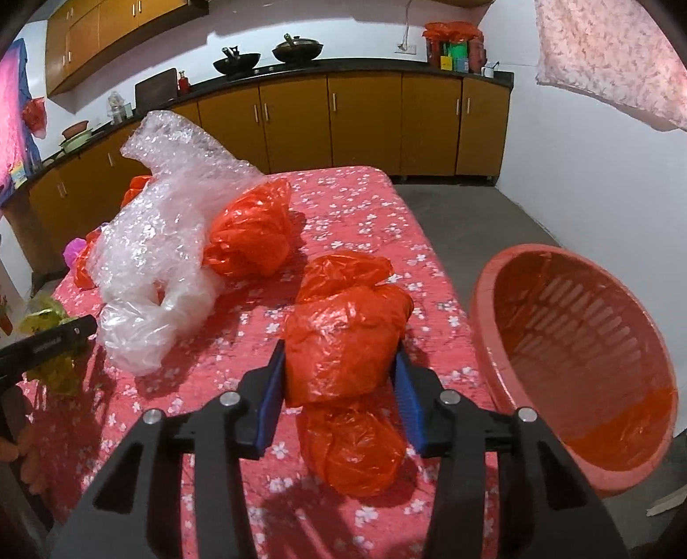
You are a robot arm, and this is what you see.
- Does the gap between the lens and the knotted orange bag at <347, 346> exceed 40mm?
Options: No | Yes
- Yes
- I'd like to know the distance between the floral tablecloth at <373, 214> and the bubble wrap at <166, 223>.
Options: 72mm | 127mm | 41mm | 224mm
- 224mm
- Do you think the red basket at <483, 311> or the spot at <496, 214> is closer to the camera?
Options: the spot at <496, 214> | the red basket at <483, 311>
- the red basket at <483, 311>
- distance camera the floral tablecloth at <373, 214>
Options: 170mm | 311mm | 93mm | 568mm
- 311mm
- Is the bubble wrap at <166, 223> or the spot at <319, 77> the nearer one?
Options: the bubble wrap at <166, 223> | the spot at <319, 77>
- the bubble wrap at <166, 223>
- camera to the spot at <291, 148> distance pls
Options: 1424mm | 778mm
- 1424mm
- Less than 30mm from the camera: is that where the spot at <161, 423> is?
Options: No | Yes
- No
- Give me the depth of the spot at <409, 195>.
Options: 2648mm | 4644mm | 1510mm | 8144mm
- 1510mm
